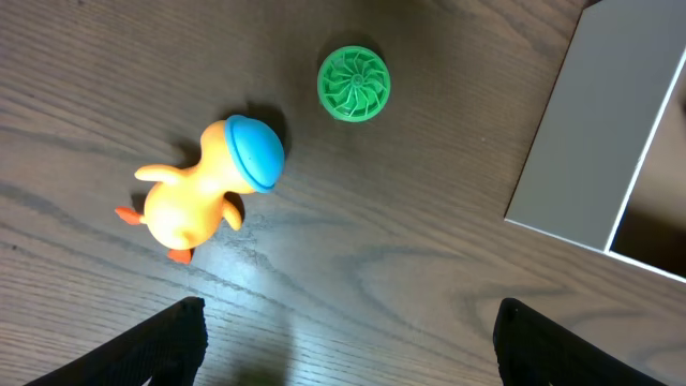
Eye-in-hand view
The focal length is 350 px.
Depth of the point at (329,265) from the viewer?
roughly 28.1 cm

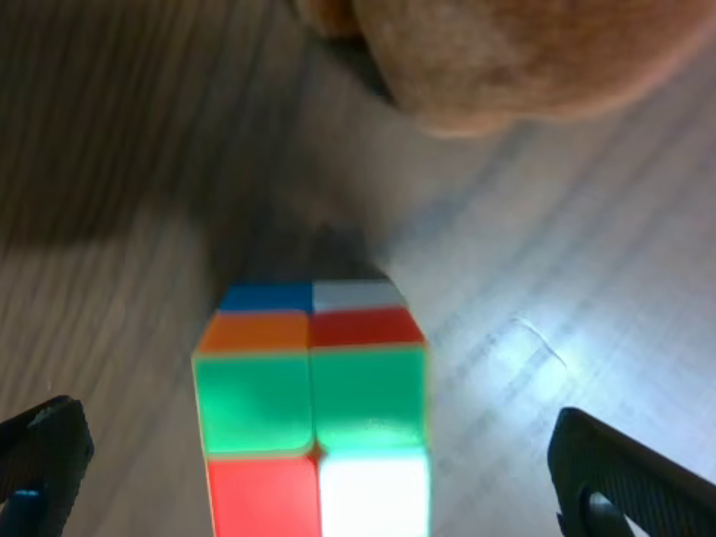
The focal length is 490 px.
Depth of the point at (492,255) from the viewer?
roughly 14.9 cm

